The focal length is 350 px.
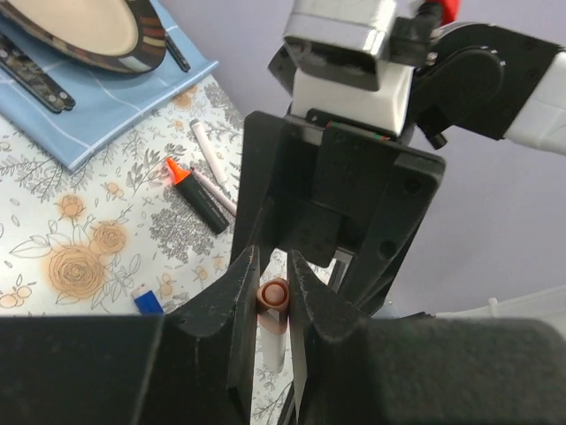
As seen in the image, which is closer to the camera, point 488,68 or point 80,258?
point 488,68

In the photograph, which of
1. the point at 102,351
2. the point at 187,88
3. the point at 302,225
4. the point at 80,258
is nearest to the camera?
the point at 102,351

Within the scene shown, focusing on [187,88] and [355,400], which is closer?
[355,400]

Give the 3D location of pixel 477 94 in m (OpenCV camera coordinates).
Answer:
(0.112, -0.067, 0.190)

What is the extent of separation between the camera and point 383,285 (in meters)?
0.195

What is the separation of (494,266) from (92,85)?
64.5 centimetres

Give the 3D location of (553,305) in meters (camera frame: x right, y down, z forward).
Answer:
(0.239, 0.078, 0.296)

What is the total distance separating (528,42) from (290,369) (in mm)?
356

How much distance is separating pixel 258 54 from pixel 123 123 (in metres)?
0.293

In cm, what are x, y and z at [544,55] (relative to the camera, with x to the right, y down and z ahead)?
(14.2, -8.5, 18.2)

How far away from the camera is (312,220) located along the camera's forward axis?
0.206 metres

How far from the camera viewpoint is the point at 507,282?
1.931 feet

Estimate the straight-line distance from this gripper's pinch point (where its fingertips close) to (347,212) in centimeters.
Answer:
6.2

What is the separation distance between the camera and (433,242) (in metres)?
0.606

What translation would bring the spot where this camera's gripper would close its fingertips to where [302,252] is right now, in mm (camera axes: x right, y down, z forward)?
(19, 6, 75)

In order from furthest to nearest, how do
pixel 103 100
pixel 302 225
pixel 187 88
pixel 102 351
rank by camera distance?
pixel 187 88 > pixel 103 100 > pixel 302 225 > pixel 102 351

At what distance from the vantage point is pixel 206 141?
44.3 cm

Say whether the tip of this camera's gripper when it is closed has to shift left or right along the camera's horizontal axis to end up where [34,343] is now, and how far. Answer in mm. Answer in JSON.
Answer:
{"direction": "left", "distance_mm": 21}

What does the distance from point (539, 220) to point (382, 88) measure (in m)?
0.520

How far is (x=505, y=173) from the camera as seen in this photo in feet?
1.686

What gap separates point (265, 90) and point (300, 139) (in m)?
0.421

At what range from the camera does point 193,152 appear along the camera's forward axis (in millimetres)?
429

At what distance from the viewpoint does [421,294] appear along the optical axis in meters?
0.661

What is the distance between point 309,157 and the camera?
19.2 centimetres

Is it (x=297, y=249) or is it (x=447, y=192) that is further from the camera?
(x=447, y=192)

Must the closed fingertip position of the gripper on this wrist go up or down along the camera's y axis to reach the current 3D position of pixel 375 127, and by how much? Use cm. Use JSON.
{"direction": "up", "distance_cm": 6.1}

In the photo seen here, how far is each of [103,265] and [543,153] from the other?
0.568 meters
